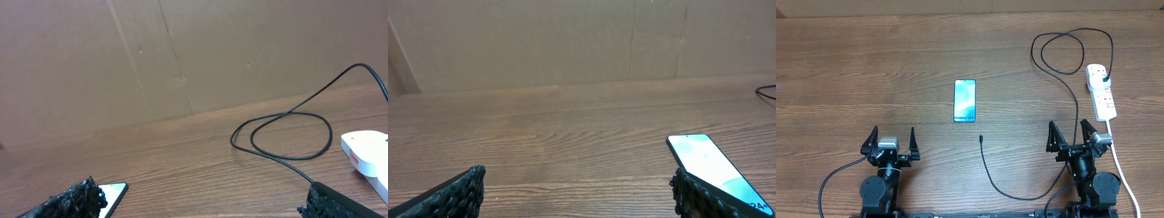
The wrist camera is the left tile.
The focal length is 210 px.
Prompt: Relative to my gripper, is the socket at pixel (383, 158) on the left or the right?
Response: right

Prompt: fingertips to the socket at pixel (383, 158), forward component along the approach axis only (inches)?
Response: 5.4

